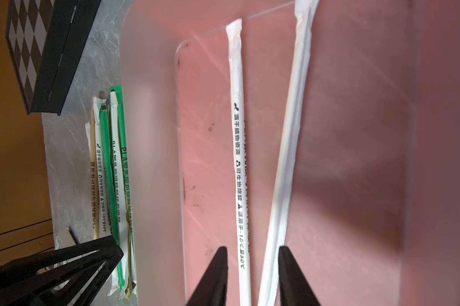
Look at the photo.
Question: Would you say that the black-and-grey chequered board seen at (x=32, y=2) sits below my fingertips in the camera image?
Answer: No.

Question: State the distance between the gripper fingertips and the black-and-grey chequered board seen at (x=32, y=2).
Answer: The gap is 401 mm.

